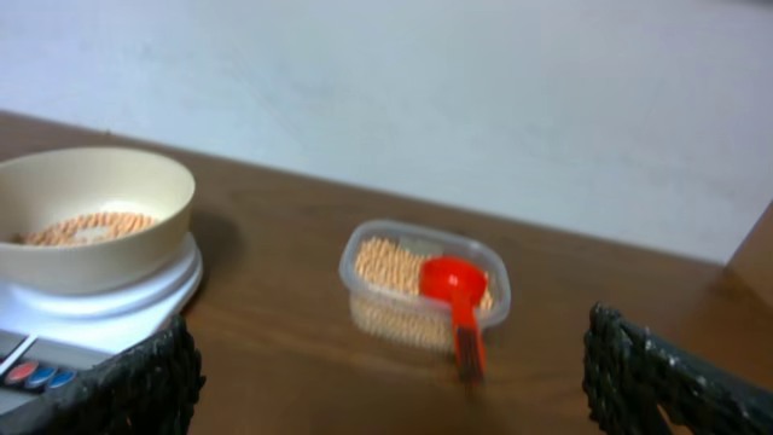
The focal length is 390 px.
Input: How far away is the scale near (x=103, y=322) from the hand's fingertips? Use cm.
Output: 31.5 centimeters
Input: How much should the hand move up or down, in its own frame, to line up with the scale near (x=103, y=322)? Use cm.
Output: 13.5 centimeters down
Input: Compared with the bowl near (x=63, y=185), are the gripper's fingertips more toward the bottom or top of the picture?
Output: bottom
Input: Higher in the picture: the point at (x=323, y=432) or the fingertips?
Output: the fingertips
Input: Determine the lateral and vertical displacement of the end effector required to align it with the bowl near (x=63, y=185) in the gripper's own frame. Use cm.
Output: 30.5 centimeters left and 5.6 centimeters down
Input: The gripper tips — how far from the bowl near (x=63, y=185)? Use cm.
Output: 41.4 centimeters
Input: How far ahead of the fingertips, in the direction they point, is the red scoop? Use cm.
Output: 23.7 centimeters
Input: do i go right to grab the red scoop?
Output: yep
